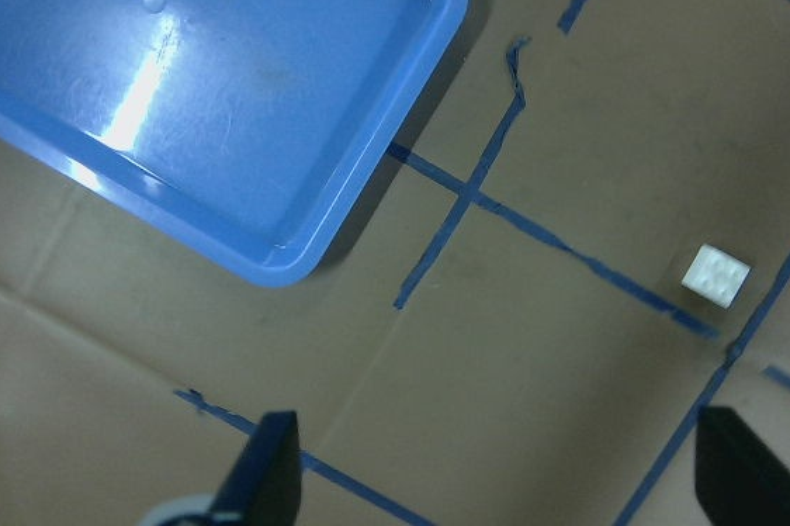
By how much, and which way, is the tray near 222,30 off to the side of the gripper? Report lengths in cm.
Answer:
left by 17.3 centimeters
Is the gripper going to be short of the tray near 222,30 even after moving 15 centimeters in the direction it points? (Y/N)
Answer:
Y
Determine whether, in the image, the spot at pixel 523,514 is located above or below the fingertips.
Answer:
below
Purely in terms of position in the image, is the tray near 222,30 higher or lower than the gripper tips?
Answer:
higher
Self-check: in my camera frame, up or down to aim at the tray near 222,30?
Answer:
up
